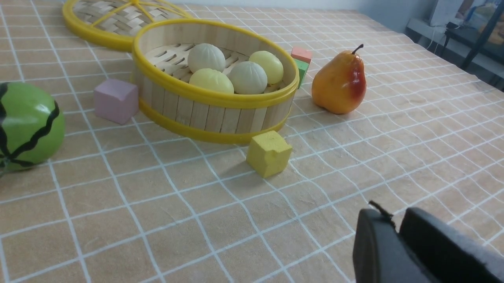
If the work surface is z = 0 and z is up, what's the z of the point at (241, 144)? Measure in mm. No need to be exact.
Around 0 mm.
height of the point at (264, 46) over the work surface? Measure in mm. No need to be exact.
Around 61 mm.
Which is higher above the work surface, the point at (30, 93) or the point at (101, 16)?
The point at (30, 93).
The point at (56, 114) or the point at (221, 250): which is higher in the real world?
The point at (56, 114).
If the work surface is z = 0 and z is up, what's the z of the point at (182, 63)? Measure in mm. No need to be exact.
Around 28 mm.
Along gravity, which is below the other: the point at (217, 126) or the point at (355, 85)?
The point at (217, 126).
